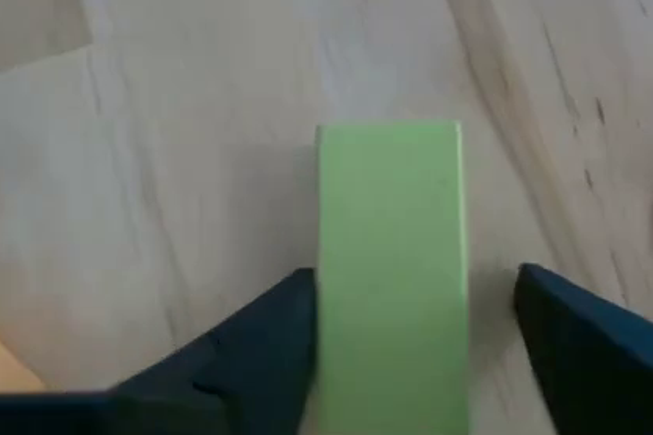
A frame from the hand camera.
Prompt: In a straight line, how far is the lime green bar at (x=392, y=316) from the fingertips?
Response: 0.023 metres

